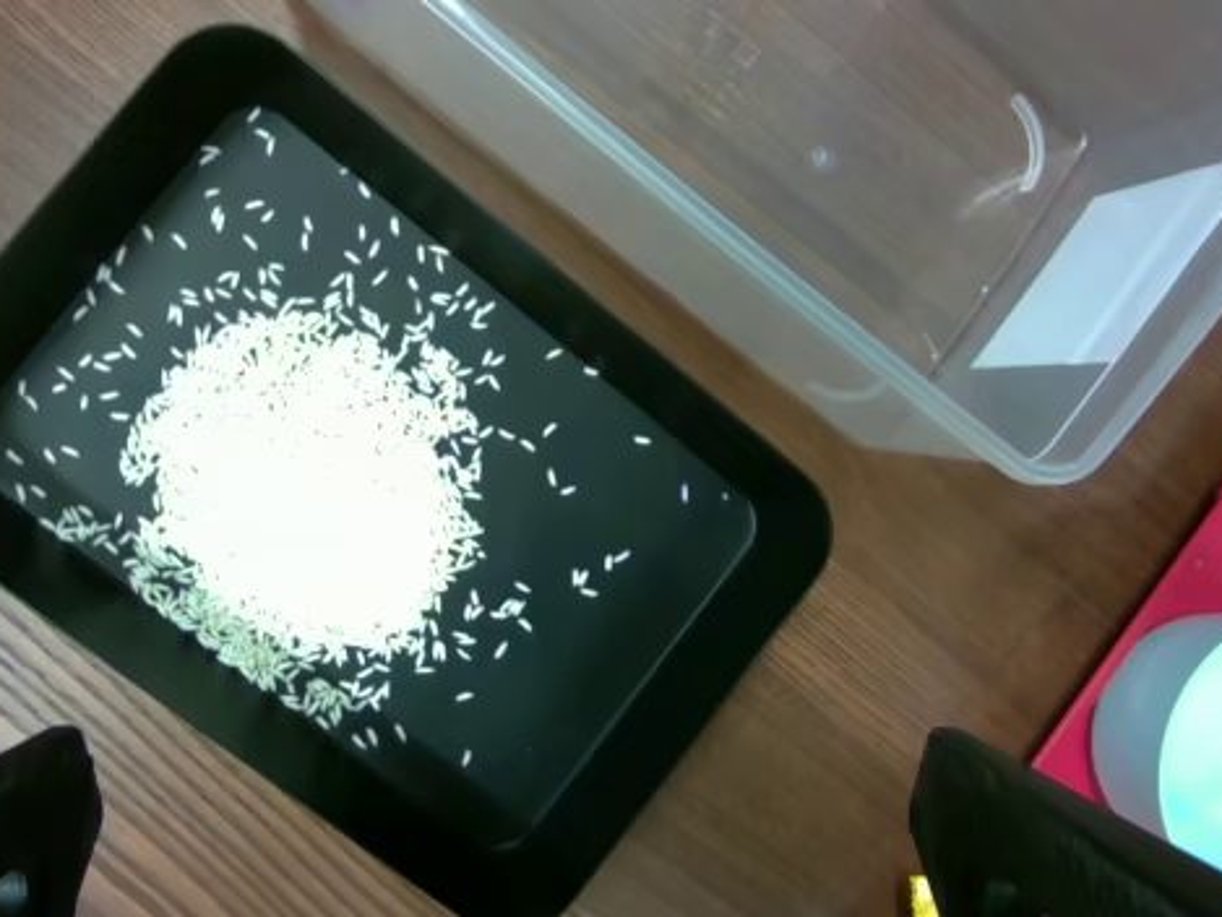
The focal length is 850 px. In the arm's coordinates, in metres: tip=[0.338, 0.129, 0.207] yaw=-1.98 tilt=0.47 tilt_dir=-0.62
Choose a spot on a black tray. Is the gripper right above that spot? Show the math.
Black tray: pixel (496, 829)
Where the gripper would land: (445, 567)
Error right in the image: about 0.021 m
Error up in the image: about -0.099 m
Image right, in the arm's axes = (cos(yaw), sin(yaw)) = (cos(-1.98), sin(-1.98)) = (-0.398, -0.917)
Image up, in the arm's axes = (-sin(yaw), cos(yaw)) = (0.917, -0.398)
Move = error right * image right + error up * image up = 0.021 * (-0.398, -0.917) + (-0.099) * (0.917, -0.398) = (-0.099, 0.020) m
New position = tip + move = (0.338, 0.129) + (-0.099, 0.020) = (0.239, 0.149) m
Distance to move = sqrt((-0.099)^2 + 0.020^2) = 0.101 m
Lined up (within 0.02 m)? 0.101 >= 0.02, so no
